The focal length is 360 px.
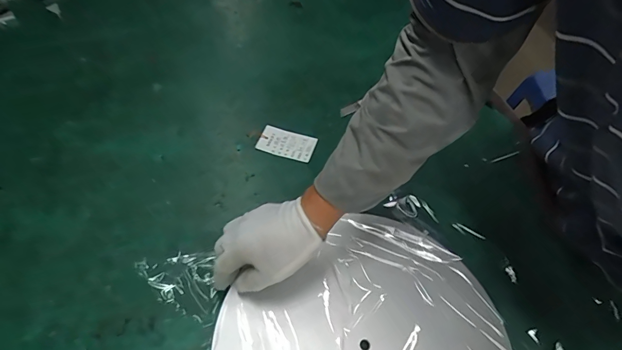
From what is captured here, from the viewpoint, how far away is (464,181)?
579mm

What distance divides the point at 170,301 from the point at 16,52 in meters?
0.53

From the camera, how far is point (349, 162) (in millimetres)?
374

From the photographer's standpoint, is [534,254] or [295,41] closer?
[534,254]

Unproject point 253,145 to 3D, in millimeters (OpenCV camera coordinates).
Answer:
(-94, -48, 589)

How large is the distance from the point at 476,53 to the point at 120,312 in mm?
463

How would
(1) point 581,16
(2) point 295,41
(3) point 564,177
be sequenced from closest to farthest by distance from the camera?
(1) point 581,16 < (3) point 564,177 < (2) point 295,41

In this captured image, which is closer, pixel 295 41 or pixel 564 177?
pixel 564 177

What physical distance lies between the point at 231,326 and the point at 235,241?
0.327 feet

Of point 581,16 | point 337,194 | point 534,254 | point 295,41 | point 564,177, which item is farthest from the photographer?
point 295,41

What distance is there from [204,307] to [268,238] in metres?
0.13

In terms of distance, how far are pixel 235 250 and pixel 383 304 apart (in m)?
0.19

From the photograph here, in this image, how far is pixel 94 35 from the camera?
672 millimetres

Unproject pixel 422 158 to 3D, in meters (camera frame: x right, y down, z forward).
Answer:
(0.119, -0.018, 0.386)

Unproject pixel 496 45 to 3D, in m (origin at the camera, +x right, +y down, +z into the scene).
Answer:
(0.164, -0.115, 0.321)

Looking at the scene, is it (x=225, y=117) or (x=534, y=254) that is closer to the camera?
(x=534, y=254)

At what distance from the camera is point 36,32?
25.07 inches

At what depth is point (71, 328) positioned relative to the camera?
0.41 m

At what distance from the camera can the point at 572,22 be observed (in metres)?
0.24

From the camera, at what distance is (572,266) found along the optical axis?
50.1cm

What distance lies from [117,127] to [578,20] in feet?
1.96

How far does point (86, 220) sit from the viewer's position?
48.1cm

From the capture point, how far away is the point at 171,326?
16.48 inches
